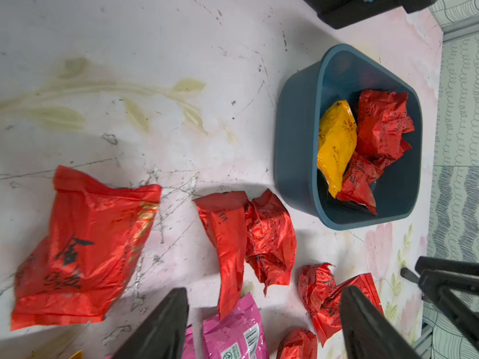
(1) Should the end effector go left or right so it's aligned with the small red foil packet at (220,207)?
Solution: Left
(2) What distance along the pointing axis separates the jaws from the red tea bag at (272,238)?
Solution: 101 mm
(3) Compute the distance along the gripper's forward axis from the finger tips to the small red foil packet at (220,207).
Solution: 95 mm
